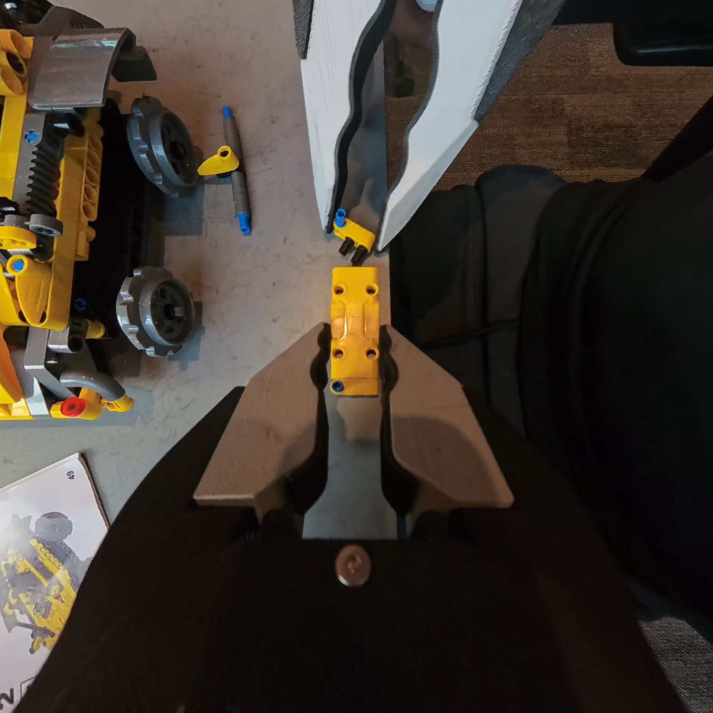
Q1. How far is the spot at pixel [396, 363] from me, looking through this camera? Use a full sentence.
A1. In this image, the depth of the spot at pixel [396, 363] is roughly 10.5 cm.

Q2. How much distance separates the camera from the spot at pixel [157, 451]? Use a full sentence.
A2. The spot at pixel [157, 451] sits 14.8 cm from the camera.

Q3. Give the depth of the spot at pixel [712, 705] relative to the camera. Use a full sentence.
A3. The camera is separated from the spot at pixel [712, 705] by 71.1 cm.

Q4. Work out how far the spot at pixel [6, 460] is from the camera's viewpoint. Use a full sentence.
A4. The spot at pixel [6, 460] has a depth from the camera of 14.8 cm.

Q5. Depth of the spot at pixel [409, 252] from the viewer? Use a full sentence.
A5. The camera sees the spot at pixel [409, 252] at a depth of 28.4 cm.

